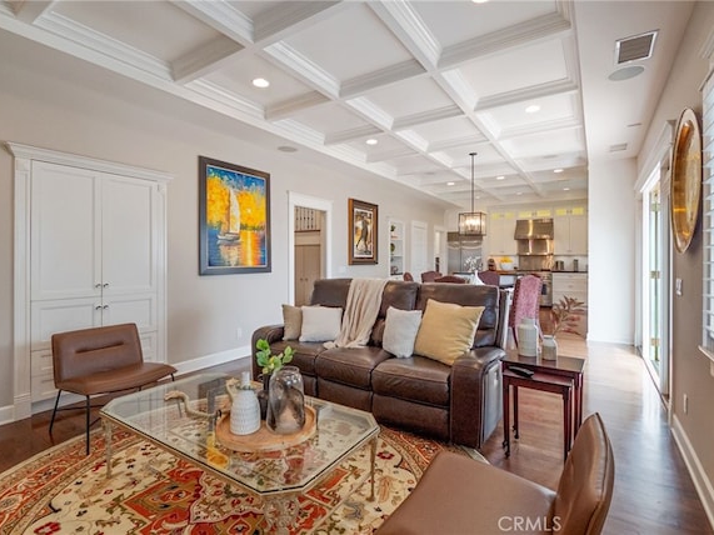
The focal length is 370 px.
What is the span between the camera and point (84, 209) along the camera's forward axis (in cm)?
316

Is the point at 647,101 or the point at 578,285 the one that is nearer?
the point at 647,101

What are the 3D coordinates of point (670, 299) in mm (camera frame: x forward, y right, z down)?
(2867, 2423, 246)

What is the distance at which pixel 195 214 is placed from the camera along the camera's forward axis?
402 cm

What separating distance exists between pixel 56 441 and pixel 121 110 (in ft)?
9.09

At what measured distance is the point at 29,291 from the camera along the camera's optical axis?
2857 mm

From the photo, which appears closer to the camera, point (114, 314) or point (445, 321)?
point (445, 321)

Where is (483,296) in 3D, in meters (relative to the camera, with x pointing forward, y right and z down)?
(2.95, 1.01, 0.23)

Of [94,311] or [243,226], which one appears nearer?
[94,311]

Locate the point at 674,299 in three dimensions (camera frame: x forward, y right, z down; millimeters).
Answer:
(2696, 2305, 232)

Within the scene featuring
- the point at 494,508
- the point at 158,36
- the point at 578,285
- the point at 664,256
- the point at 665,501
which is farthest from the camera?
the point at 578,285

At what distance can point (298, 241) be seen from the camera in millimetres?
6928

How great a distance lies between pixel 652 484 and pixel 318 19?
3.38 meters

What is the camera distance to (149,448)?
7.68 feet

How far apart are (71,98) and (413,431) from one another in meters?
3.80

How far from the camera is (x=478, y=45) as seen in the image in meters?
2.81

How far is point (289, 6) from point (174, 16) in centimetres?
82

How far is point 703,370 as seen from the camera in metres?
2.03

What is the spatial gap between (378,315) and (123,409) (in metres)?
2.01

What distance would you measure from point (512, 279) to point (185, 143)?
7.84m

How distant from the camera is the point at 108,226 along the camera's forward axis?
332 cm

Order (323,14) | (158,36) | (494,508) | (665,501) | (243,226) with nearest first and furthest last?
(494,508), (665,501), (323,14), (158,36), (243,226)

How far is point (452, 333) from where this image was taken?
2.70 metres
